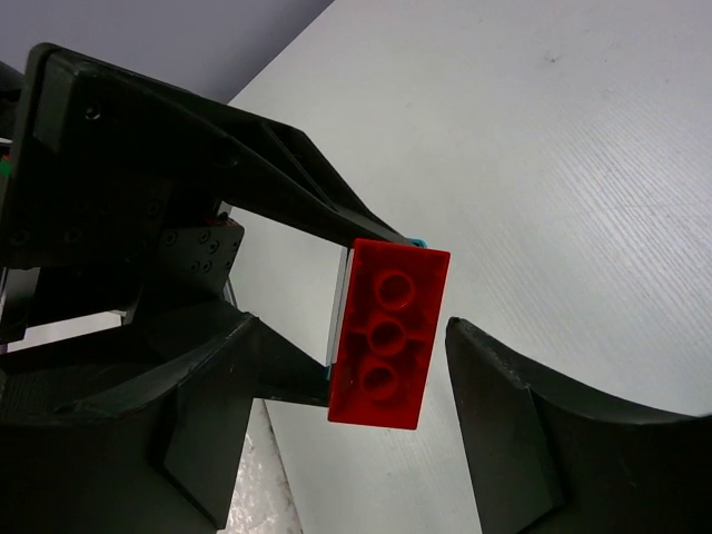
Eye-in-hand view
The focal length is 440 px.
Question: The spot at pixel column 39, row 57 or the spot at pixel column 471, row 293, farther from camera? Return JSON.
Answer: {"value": "spot at pixel column 471, row 293"}

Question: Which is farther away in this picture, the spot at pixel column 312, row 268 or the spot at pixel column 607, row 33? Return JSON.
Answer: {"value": "spot at pixel column 312, row 268"}

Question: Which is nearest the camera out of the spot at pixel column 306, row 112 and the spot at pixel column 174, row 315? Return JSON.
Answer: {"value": "spot at pixel column 174, row 315"}

